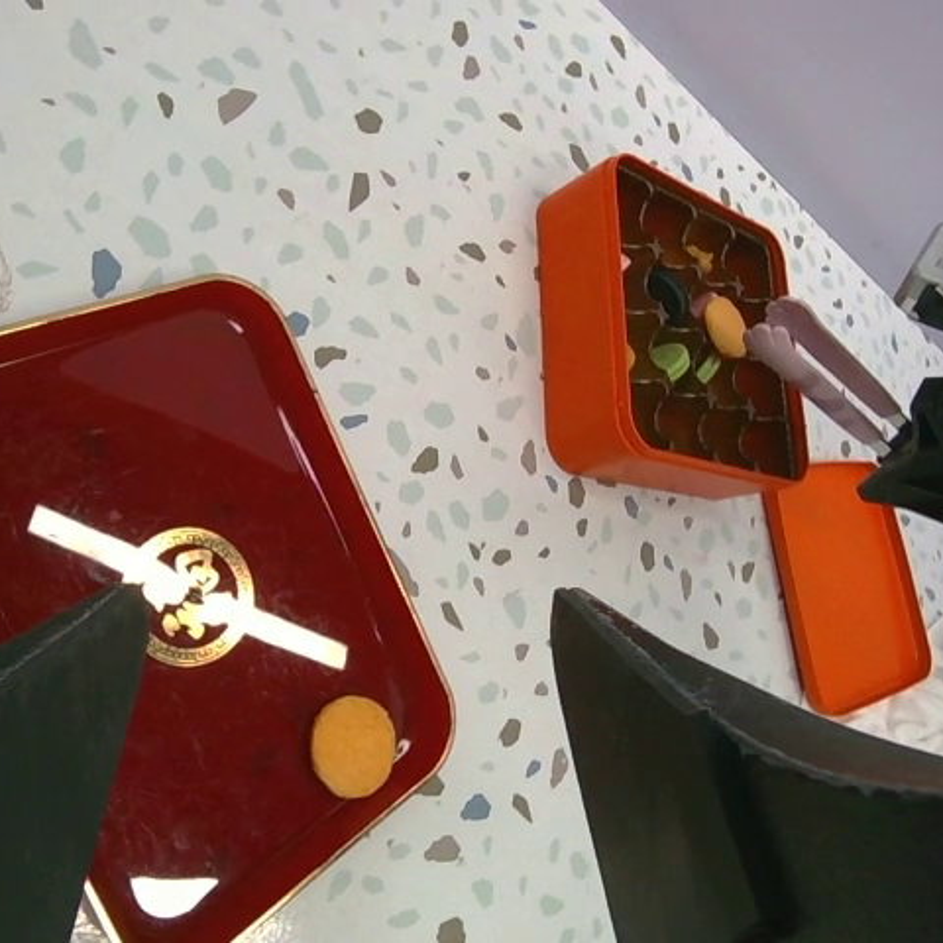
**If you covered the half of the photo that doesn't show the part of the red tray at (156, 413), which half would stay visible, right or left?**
Left.

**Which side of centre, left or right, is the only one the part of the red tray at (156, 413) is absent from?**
Right.

